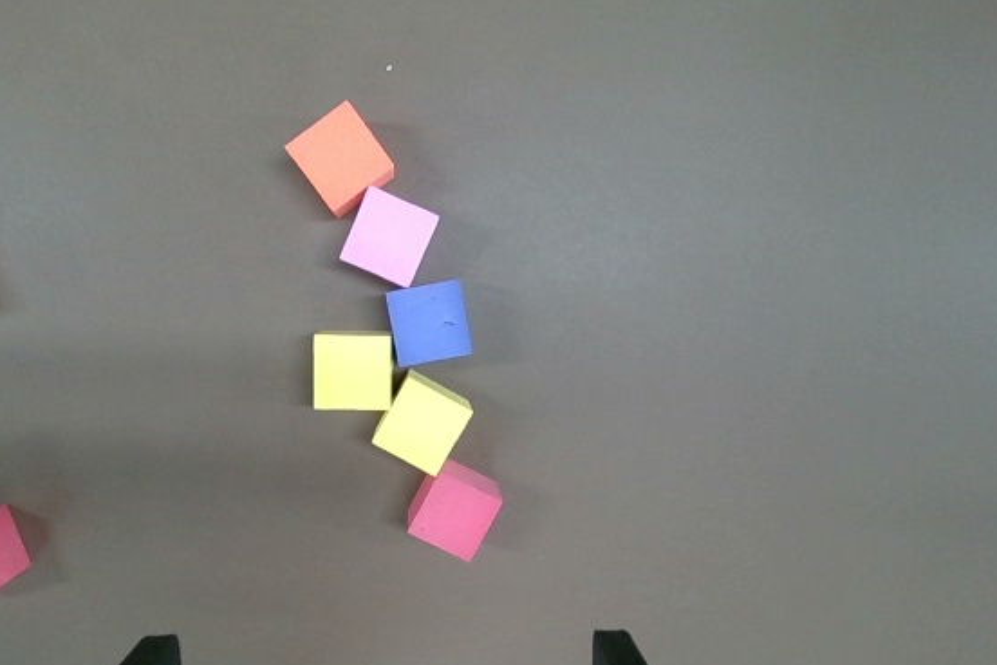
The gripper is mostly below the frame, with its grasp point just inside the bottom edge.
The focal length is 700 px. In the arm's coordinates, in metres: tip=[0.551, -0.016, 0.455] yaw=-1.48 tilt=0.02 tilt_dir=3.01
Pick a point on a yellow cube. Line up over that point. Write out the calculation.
Yellow cube: pixel (427, 416)
Going straight down, the gripper lands at: (418, 399)
Gap right in the picture ≈ 0.008 m
Gap up in the picture ≈ -0.014 m
Picture right, in the arm's axes = (cos(yaw), sin(yaw)) = (cos(-1.48), sin(-1.48)) = (0.091, -0.996)
Picture up, in the arm's axes = (-sin(yaw), cos(yaw)) = (0.996, 0.091)
Move = gap right · picture right + gap up · picture up = 0.008 · (0.091, -0.996) + (-0.014) · (0.996, 0.091) = (-0.013, -0.009) m
Goal = tip + move = (0.551, -0.016) + (-0.013, -0.009) = (0.538, -0.025) m
Length of the move = √((-0.013)² + (-0.009)²) = 0.016 m
Lined up already (within 0.02 m)? 0.016 < 0.02, so yes
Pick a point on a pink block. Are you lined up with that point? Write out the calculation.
Pink block: pixel (391, 230)
Going straight down, the gripper lands at: (418, 399)
Gap right in the picture ≈ -0.019 m
Gap up in the picture ≈ 0.132 m
Picture right, in the arm's axes = (cos(yaw), sin(yaw)) = (cos(-1.48), sin(-1.48)) = (0.091, -0.996)
Picture up, in the arm's axes = (-sin(yaw), cos(yaw)) = (0.996, 0.091)
Move = gap right · picture right + gap up · picture up = -0.019 · (0.091, -0.996) + 0.132 · (0.996, 0.091) = (0.130, 0.031) m
Goal = tip + move = (0.551, -0.016) + (0.130, 0.031) = (0.681, 0.015) m
Length of the move = √(0.130² + 0.031²) = 0.134 m
Lined up (within 0.02 m)? 0.134 ≥ 0.02, so no
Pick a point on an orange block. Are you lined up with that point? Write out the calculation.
Orange block: pixel (340, 154)
Going straight down, the gripper lands at: (418, 399)
Gap right in the picture ≈ -0.056 m
Gap up in the picture ≈ 0.188 m
Picture right, in the arm's axes = (cos(yaw), sin(yaw)) = (cos(-1.48), sin(-1.48)) = (0.091, -0.996)
Picture up, in the arm's axes = (-sin(yaw), cos(yaw)) = (0.996, 0.091)
Move = gap right · picture right + gap up · picture up = -0.056 · (0.091, -0.996) + 0.188 · (0.996, 0.091) = (0.182, 0.073) m
Goal = tip + move = (0.551, -0.016) + (0.182, 0.073) = (0.733, 0.057) m
Length of the move = √(0.182² + 0.073²) = 0.196 m
Lined up (within 0.02 m)? 0.196 ≥ 0.02, so no
